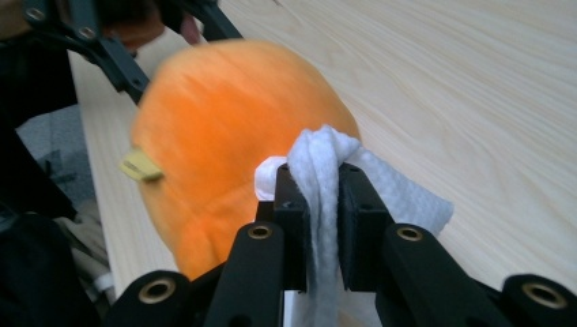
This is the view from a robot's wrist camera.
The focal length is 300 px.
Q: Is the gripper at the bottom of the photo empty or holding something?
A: Holding something
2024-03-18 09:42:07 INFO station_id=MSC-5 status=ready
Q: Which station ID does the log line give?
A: The log line gives the station ID as MSC-5.
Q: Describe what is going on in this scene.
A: A black gripper in the foreground is pinching a white cloth next to a soft-looking orange object on a pale wood-grain table. Another black device is near the top left, with part of a person's hand beside it.
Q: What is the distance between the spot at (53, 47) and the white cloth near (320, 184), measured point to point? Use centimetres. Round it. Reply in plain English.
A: I get 16 centimeters.
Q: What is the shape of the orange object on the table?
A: It is rounded and plump, somewhat like a ball.
